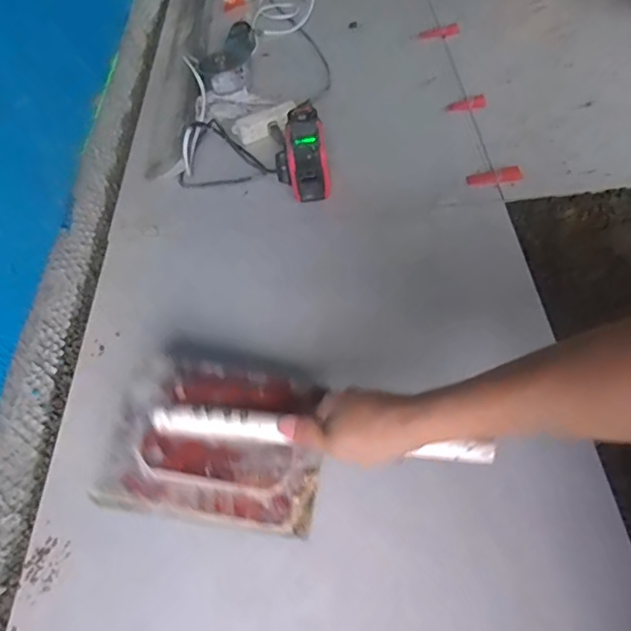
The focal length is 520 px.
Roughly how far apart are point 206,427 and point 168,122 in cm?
71.2

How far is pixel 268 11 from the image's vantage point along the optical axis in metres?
1.223

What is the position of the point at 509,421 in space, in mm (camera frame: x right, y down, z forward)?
(156, 85, 419)

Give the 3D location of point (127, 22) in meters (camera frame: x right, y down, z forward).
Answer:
(-0.380, -0.590, 1.050)

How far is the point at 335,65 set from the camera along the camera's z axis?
1171 millimetres

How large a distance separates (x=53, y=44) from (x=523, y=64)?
815 mm

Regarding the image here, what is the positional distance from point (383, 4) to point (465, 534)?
1.133 m

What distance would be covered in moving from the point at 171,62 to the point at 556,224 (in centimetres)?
88.3

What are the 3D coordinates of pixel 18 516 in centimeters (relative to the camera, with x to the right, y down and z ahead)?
(-33.6, 22.7, 58.8)

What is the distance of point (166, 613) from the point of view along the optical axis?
1.752 ft

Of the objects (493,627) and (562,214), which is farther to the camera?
(562,214)

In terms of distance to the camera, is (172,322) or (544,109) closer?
(172,322)

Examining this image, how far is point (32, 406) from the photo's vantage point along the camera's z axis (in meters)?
0.635

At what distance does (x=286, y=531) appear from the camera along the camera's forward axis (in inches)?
20.30

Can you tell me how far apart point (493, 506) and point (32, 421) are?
545 millimetres

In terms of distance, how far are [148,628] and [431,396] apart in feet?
1.237

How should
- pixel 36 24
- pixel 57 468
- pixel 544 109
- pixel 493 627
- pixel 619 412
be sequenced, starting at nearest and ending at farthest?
1. pixel 619 412
2. pixel 493 627
3. pixel 57 468
4. pixel 36 24
5. pixel 544 109

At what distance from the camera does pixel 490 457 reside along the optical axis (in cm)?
46.9

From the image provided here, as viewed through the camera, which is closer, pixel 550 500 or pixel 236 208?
pixel 550 500

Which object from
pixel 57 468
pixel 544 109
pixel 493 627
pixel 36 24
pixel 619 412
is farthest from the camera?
pixel 544 109

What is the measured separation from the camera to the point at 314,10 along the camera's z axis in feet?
3.794

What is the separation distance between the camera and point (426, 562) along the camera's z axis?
557mm

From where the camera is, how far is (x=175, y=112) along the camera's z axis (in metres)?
1.025
